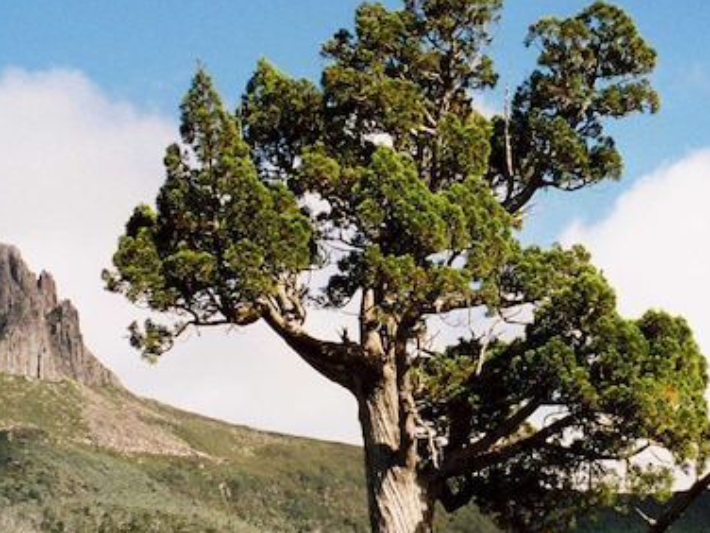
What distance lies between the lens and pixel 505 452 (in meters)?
11.3

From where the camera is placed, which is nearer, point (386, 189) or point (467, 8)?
point (386, 189)

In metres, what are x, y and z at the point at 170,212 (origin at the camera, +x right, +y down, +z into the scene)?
(-2.59, -0.73, 11.68)

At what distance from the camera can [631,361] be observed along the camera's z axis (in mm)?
10041

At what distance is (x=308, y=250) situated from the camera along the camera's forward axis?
11.1 m

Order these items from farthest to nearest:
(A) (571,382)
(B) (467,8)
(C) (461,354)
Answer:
(B) (467,8) → (C) (461,354) → (A) (571,382)

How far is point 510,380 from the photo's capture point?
429 inches

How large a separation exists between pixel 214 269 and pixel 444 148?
428cm

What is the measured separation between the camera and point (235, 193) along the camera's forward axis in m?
11.2

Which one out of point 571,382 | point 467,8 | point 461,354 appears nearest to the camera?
point 571,382

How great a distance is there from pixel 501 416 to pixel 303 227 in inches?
156

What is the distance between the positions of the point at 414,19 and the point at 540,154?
3.24 metres

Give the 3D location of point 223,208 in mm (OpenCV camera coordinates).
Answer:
(-1780, -770, 11290)

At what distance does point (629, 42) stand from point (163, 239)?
8.66 meters

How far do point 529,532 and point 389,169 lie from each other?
626cm

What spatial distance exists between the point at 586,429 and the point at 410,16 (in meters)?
7.92

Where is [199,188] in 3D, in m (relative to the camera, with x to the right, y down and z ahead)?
(-2.14, -1.07, 11.46)

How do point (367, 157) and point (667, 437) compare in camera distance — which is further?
point (367, 157)

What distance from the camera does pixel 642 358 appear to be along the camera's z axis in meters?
10.0

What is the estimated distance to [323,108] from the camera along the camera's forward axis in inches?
529

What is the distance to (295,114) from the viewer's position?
43.6ft

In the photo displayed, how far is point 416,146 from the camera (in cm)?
1362
